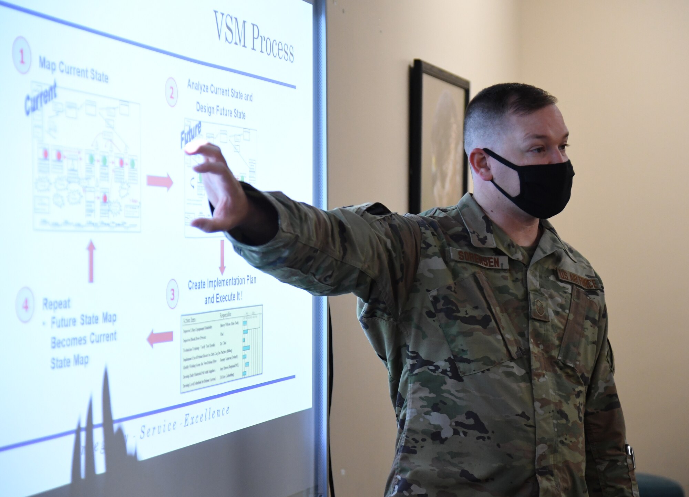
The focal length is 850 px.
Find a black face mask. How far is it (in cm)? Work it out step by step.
Location: (539, 186)
Edges: (483, 150), (569, 197)
Size in the image = √((569 − 483)² + (197 − 150)²) = 98 px
True size ≈ 16.6 cm
Depth = focal length × true size ÷ size in the image = 850 × 16.6 ÷ 98 = 144.0 cm
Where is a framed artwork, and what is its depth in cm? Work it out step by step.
Location: (436, 137)
Edges: (435, 206), (436, 68)
Size in the image = √((436 − 435)² + (206 − 68)²) = 138 px
True size ≈ 36.1 cm
Depth = focal length × true size ÷ size in the image = 850 × 36.1 ÷ 138 = 222.4 cm
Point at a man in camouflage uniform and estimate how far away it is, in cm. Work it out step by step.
Location: (465, 311)
Edges: (214, 146), (614, 494)
Size in the image = √((614 − 214)² + (494 − 146)²) = 530 px
True size ≈ 84.8 cm
Depth = focal length × true size ÷ size in the image = 850 × 84.8 ÷ 530 = 136.0 cm
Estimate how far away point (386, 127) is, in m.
1.987
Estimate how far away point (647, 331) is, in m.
2.751
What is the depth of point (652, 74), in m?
2.745
